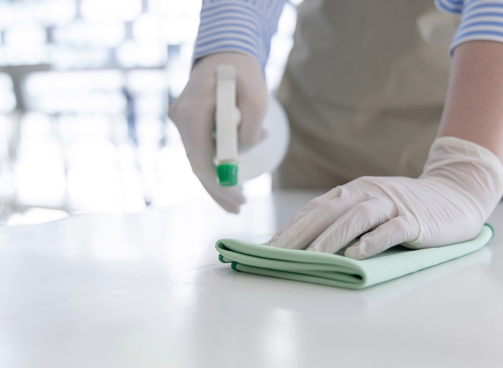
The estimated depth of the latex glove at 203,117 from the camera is 60.0 cm.
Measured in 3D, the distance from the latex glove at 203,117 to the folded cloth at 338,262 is 23.2 cm.
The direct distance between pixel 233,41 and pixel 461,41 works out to 22.7 cm.
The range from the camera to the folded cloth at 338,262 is 43.2 cm.
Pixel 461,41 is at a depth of 60.8 cm.
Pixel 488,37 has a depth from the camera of 58.4 cm.
